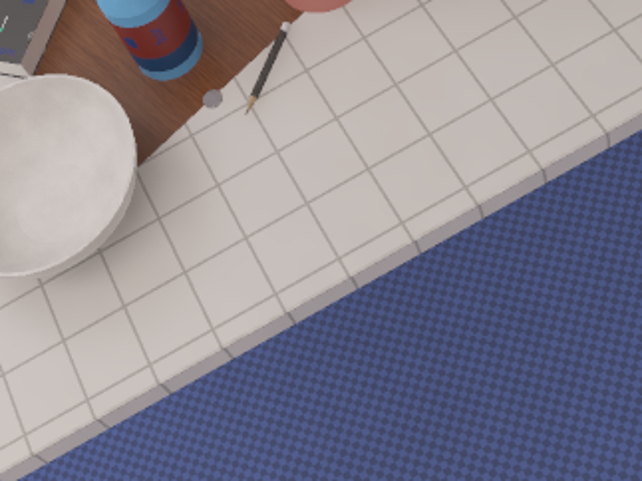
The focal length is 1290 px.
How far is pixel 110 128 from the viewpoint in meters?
1.126

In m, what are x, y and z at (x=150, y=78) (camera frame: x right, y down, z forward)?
(-0.157, -0.148, 1.175)

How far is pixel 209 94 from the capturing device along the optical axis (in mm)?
1150

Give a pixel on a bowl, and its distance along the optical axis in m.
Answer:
[32,177], 1.154 m

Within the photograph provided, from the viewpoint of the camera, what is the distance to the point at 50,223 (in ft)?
3.706

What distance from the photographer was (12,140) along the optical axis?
45.43 inches

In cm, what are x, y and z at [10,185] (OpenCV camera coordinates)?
(-28.0, -4.8, 115.3)

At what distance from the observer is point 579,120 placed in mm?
1061

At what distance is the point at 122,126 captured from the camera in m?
1.106

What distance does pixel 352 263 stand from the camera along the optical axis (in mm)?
1054

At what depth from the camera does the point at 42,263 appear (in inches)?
43.42
